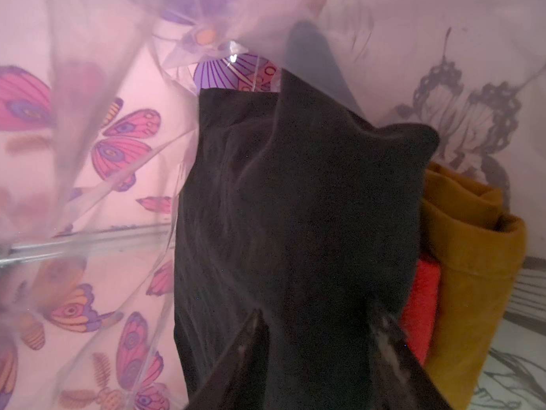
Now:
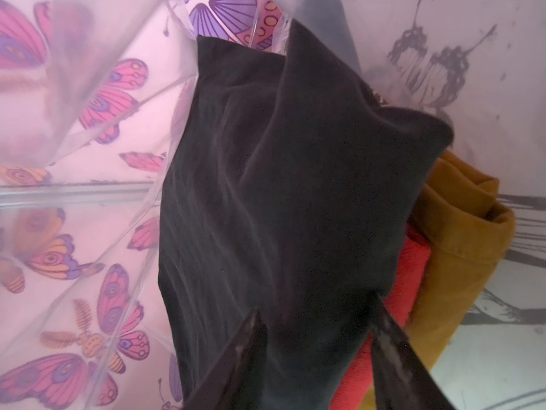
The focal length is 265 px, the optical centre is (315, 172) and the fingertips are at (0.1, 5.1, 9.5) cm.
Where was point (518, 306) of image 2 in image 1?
out of view
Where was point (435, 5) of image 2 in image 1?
[471, 37]
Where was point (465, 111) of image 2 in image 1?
[519, 157]
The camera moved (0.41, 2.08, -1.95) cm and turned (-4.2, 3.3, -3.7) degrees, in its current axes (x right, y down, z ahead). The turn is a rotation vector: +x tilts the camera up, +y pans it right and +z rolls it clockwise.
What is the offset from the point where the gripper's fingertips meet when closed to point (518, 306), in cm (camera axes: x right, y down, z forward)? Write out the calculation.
Same point in image 1: out of view, so can't triangulate
Depth by eye ≈ 11.6 cm
Right of the camera ≈ 8.9 cm
Down from the camera ≈ 5.4 cm
From the fingertips = (right, down, depth) - fingertips = (8.9, 5.4, 11.6) - (0.1, 5.1, 9.5) = (8.8, 0.3, 2.1) cm
If I closed now, would that point be between the fingertips? no
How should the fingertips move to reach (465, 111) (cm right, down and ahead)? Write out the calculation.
Same point in image 1: (519, 157)
Lens distortion: small, but non-square pixels can throw off triangulation
Depth by eye ≈ 13.5 cm
Right of the camera ≈ 7.6 cm
Down from the camera ≈ -2.9 cm
From the fingertips = (right, down, depth) - fingertips = (7.6, -2.9, 13.5) - (0.1, 5.1, 9.5) = (7.5, -8.0, 4.0) cm
If I closed now, would that point be between the fingertips? no
